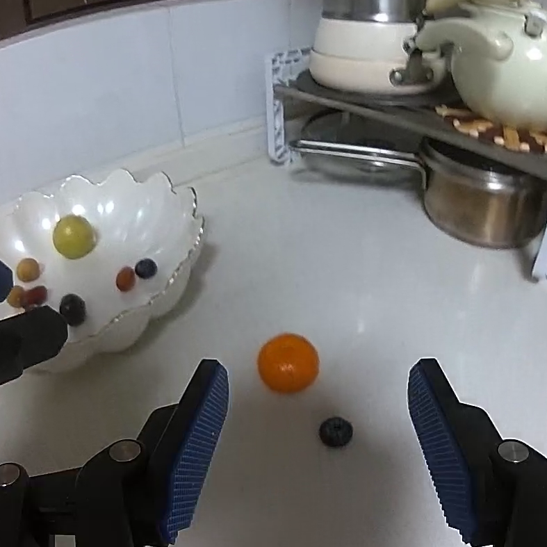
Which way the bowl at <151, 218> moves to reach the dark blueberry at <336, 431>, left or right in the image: right.
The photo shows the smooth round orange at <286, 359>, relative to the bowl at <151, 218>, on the right.
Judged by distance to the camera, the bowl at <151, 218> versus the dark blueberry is farther.
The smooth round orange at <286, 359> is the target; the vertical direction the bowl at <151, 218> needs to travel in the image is down.
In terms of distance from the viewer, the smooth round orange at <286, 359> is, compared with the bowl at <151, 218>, closer.
